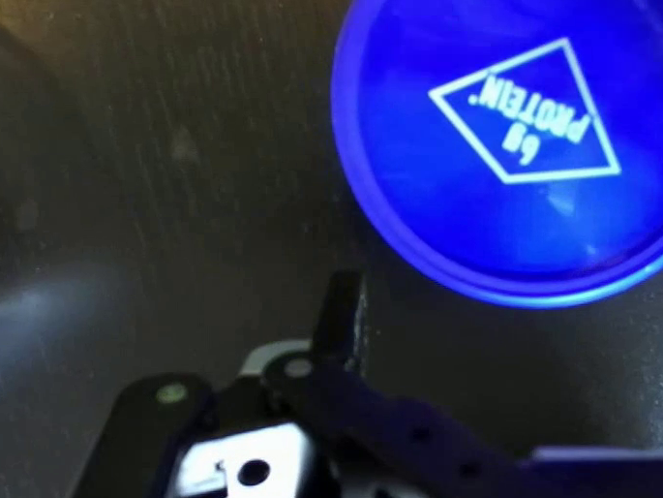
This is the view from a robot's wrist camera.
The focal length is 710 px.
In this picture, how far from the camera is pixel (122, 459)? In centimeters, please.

About 10.0 cm from the camera.

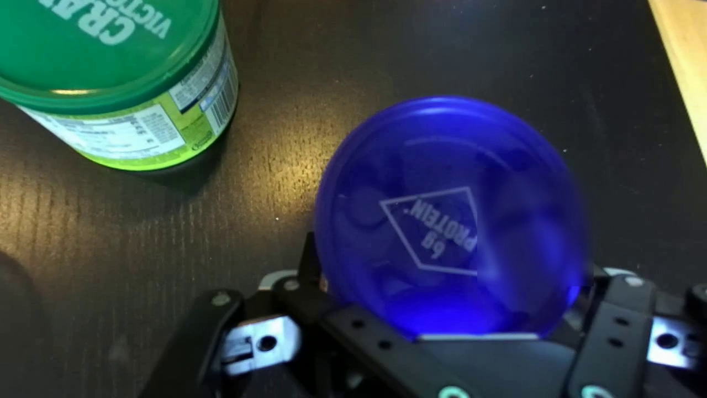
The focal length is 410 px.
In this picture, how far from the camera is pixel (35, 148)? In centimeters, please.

About 18.5 cm from the camera.

